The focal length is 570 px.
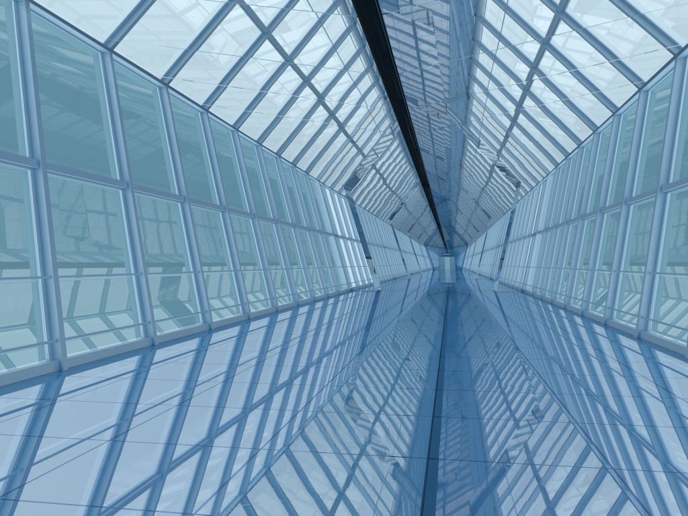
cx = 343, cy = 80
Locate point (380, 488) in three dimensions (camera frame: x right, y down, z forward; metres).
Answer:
(0.18, 2.05, 2.85)

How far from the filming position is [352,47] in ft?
22.9

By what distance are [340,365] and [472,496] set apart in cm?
376

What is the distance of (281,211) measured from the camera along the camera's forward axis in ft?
106

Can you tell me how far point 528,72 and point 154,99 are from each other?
3559 centimetres

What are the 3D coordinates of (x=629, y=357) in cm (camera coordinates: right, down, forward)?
(341, 331, 680)

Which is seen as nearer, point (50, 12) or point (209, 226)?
point (50, 12)

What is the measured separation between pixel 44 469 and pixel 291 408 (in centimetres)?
184

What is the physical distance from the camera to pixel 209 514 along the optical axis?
101 inches

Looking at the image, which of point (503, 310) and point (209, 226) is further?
point (209, 226)

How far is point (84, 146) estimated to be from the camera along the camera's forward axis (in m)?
40.9

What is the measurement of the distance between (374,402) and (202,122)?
9344 millimetres

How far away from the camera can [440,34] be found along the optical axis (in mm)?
6776

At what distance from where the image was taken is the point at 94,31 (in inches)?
338

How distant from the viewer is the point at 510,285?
73.4 feet

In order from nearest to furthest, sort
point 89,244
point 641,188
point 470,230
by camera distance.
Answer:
point 641,188 → point 89,244 → point 470,230

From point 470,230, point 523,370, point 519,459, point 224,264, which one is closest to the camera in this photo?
point 519,459

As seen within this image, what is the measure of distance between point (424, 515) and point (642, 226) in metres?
24.5

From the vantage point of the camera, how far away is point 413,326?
33.6ft

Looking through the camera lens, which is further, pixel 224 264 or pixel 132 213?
pixel 224 264

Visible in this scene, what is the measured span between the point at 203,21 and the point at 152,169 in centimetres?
3205

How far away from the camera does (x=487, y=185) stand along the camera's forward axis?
72.6 ft

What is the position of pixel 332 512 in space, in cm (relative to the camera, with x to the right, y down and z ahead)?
(-5, 196, 258)
